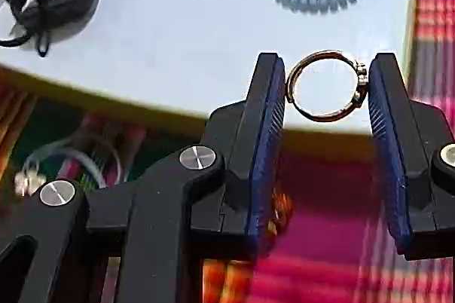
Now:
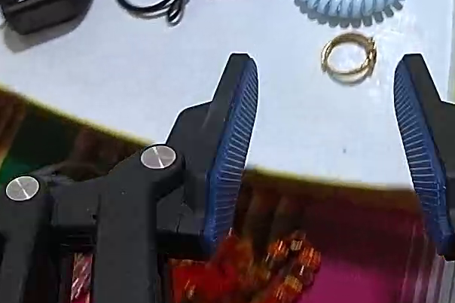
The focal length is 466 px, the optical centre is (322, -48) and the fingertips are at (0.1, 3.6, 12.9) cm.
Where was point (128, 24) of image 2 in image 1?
[128, 17]
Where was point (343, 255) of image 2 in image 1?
[312, 202]
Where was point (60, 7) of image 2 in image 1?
[67, 10]
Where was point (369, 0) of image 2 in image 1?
out of view
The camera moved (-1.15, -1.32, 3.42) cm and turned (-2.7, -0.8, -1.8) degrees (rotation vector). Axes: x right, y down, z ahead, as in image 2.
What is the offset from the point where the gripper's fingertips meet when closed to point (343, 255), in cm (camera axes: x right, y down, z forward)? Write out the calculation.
Match in image 1: (312, 202)
Lens distortion: too large to triangulate
Estimated depth ≈ 13.5 cm
Right of the camera ≈ 0.7 cm
Down from the camera ≈ 10.4 cm
From the fingertips = (right, down, depth) - fingertips = (0.7, 10.4, 13.5) - (0.1, 3.6, 12.9) = (0.6, 6.8, 0.6) cm
Is that point where the fingertips would close? no
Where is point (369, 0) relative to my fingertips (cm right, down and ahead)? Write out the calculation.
Match in image 1: out of view, so can't triangulate
Estimated depth ≈ 20.1 cm
Right of the camera = (x - centre x) · depth / focal length = (369 - 322) · 20.1 / 466 = 2.0 cm
Down from the camera = (y - centre y) · depth / focal length = (0 - (-48)) · 20.1 / 466 = 2.1 cm
From the fingertips = (right, down, depth) - fingertips = (2.0, 2.1, 20.1) - (0.1, 3.6, 12.9) = (1.9, -1.5, 7.2) cm
Is that point where the fingertips would close? no
